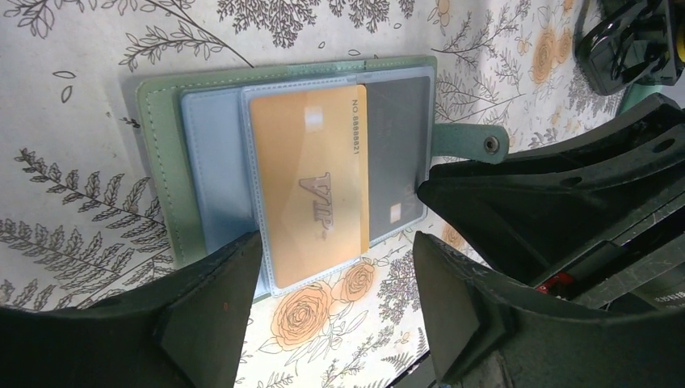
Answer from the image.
How far apart are the jaw tips and the gold credit card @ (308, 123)?
5.1 centimeters
